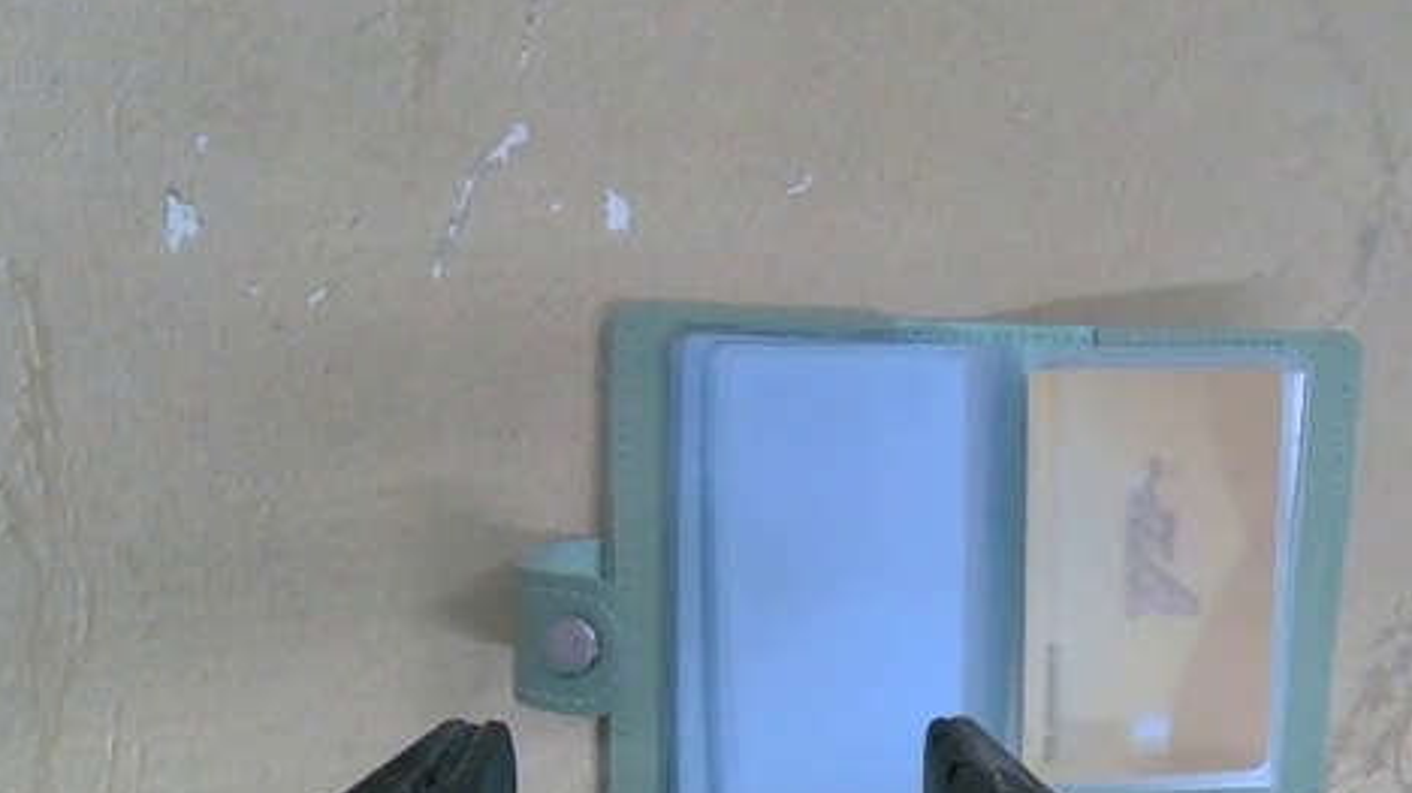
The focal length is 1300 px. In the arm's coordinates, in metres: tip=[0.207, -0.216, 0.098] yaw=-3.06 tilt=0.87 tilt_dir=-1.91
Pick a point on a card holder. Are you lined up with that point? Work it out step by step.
Card holder: pixel (855, 577)
Spot straight below the gripper: (519, 645)
Gap right in the image ≈ 0.061 m
Gap up in the image ≈ 0.011 m
Image right, in the arm's axes = (cos(yaw), sin(yaw)) = (cos(-3.06), sin(-3.06)) = (-0.997, -0.082)
Image up, in the arm's axes = (-sin(yaw), cos(yaw)) = (0.082, -0.997)
Move = gap right × image right + gap up × image up = 0.061 × (-0.997, -0.082) + 0.011 × (0.082, -0.997) = (-0.060, -0.016) m
Goal = tip + move = (0.207, -0.216) + (-0.060, -0.016) = (0.147, -0.232) m
Distance to move = √((-0.060)² + (-0.016)²) = 0.062 m
Lined up (within 0.02 m)? 0.062 ≥ 0.02, so no
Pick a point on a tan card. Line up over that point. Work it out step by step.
Tan card: pixel (1160, 441)
Spot straight below the gripper: (519, 645)
Gap right in the image ≈ 0.124 m
Gap up in the image ≈ 0.037 m
Image right, in the arm's axes = (cos(yaw), sin(yaw)) = (cos(-3.06), sin(-3.06)) = (-0.997, -0.082)
Image up, in the arm's axes = (-sin(yaw), cos(yaw)) = (0.082, -0.997)
Move = gap right × image right + gap up × image up = 0.124 × (-0.997, -0.082) + 0.037 × (0.082, -0.997) = (-0.121, -0.047) m
Goal = tip + move = (0.207, -0.216) + (-0.121, -0.047) = (0.086, -0.263) m
Distance to move = √((-0.121)² + (-0.047)²) = 0.130 m
Lined up already (within 0.02 m)? 0.130 ≥ 0.02, so no
